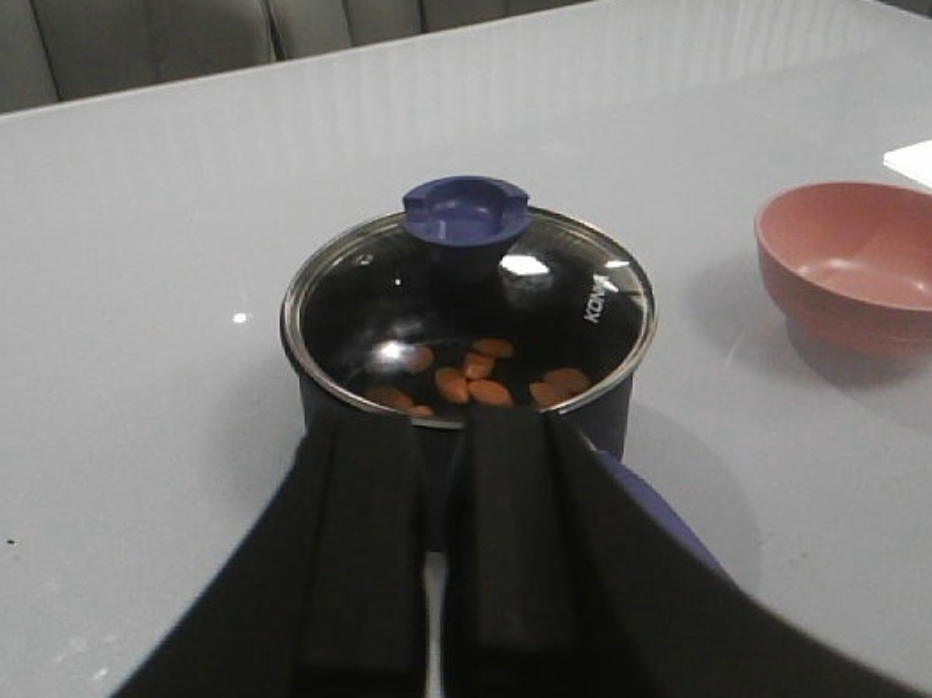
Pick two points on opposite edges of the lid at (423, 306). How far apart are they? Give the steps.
Actual size ≈ 17.1 cm
Endpoints: (281, 327), (645, 274)
Size in pixels = √((645 - 281)² + (327 - 274)²) = 368 px
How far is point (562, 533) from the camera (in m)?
0.091
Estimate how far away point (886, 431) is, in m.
0.447
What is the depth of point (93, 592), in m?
0.389
